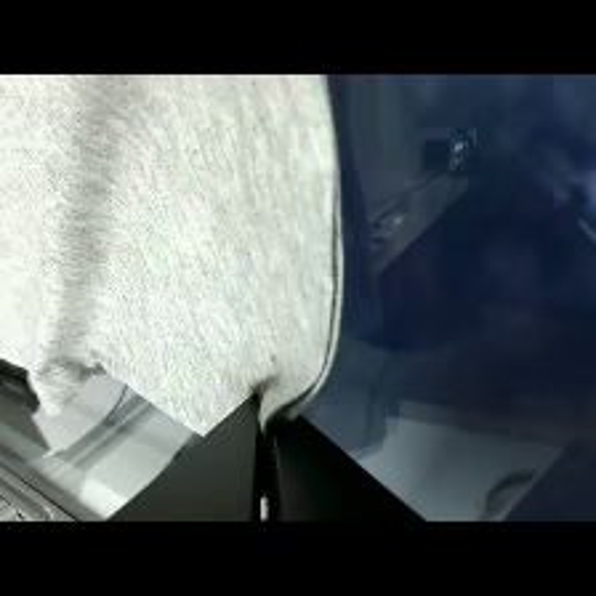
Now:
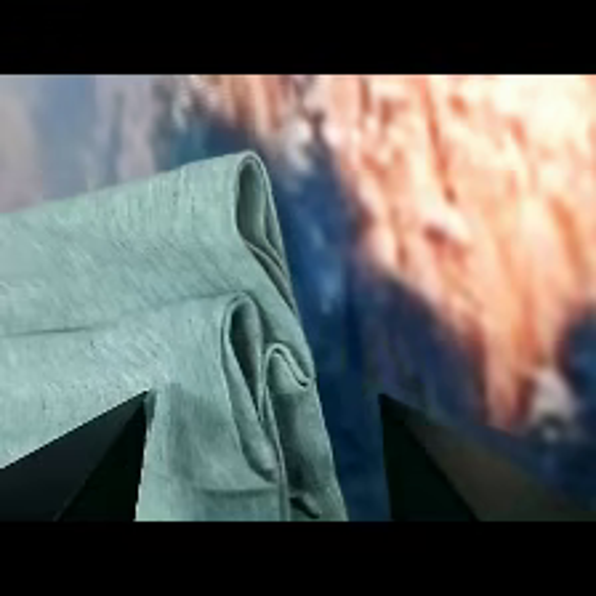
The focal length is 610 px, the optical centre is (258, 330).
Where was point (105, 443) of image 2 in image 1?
on the gripper
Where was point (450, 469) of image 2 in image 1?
on the gripper
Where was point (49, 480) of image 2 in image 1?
on the gripper
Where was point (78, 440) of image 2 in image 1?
on the gripper
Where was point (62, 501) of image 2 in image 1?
on the gripper
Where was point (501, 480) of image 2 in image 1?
on the gripper
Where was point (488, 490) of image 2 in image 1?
on the gripper
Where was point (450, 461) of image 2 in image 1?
on the gripper
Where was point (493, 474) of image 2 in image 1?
on the gripper
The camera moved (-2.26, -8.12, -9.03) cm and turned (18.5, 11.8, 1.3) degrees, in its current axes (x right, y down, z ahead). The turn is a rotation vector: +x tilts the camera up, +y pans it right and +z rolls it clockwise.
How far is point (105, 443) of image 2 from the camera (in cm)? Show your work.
In image 1: it moves with the camera, so can't triangulate
Depth ≈ 15.5 cm
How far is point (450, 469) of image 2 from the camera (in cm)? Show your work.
In image 1: it moves with the camera, so can't triangulate
Depth ≈ 14.4 cm
